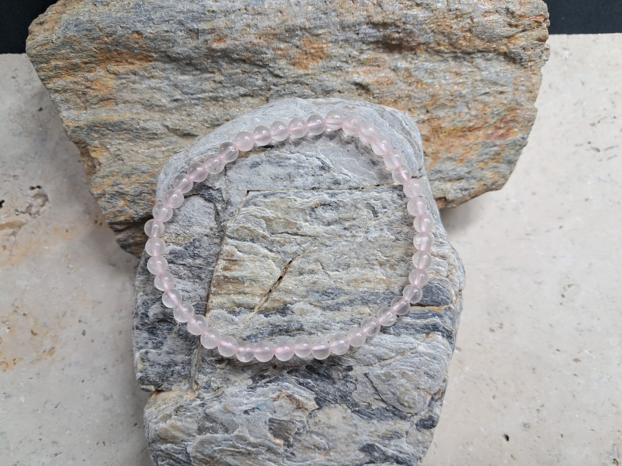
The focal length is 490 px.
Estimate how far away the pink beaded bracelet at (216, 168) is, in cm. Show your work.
Edges: (144, 232), (431, 234)
Real size ≈ 6.3 cm
Size in pixels = √((431 − 144)² + (234 − 232)²) = 287 px
Depth = focal length × real size / size in pixels = 490 × 6.3 / 287 = 10.8 cm
